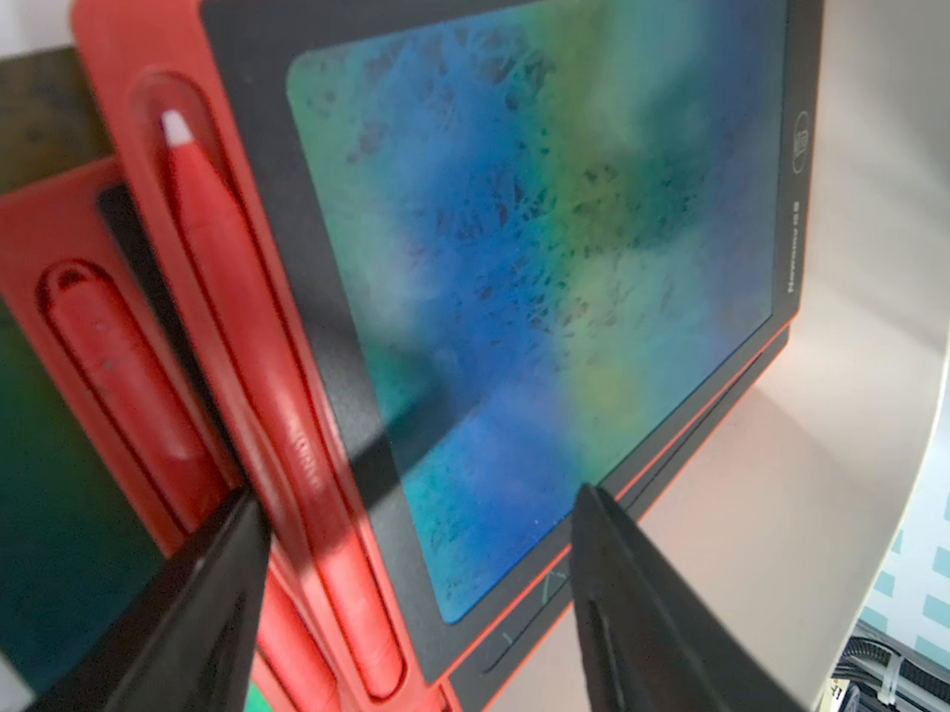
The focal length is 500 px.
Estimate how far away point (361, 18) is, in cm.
8.1
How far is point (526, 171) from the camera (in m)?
0.109
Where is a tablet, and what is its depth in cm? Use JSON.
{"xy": [514, 123], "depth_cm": 10.3}
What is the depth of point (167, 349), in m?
0.086
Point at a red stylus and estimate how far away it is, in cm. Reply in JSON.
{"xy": [207, 210], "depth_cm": 7.6}
